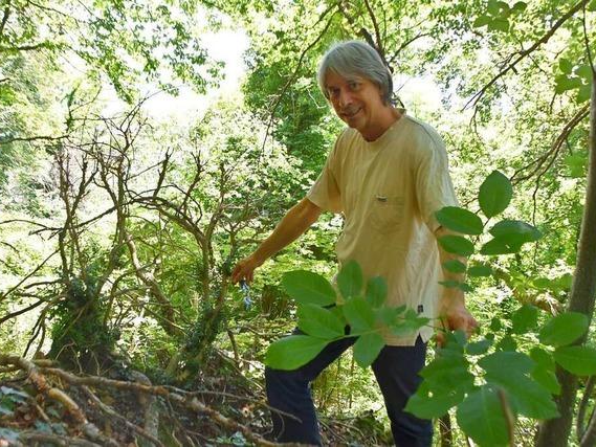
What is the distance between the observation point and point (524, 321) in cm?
56

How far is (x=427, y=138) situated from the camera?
1701 mm

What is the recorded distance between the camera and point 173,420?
7.00 feet

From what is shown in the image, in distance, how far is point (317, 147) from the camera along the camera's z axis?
43.5 feet

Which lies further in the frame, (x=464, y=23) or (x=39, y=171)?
(x=39, y=171)

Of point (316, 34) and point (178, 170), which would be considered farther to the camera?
point (178, 170)

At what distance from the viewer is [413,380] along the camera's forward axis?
5.78ft

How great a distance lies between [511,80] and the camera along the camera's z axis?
696 cm

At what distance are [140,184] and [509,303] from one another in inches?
235

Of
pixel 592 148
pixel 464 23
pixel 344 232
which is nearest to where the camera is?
pixel 592 148

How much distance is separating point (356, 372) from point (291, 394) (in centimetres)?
444

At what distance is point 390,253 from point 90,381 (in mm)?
1085

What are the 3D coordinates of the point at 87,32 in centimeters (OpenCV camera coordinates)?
(-349, -316, 823)

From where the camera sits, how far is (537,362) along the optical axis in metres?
0.51

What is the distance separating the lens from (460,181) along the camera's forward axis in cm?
780

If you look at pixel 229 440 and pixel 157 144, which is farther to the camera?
pixel 157 144

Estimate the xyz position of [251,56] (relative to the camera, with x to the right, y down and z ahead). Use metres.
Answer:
(-1.19, -4.31, 12.86)

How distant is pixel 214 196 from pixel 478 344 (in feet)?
20.6

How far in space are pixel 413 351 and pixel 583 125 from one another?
11.3 ft

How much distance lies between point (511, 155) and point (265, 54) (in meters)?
4.05

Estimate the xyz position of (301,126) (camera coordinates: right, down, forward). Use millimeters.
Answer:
(85, -2754, 14177)

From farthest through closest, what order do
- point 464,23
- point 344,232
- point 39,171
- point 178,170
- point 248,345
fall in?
1. point 39,171
2. point 178,170
3. point 464,23
4. point 248,345
5. point 344,232

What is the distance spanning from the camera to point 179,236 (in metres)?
4.84
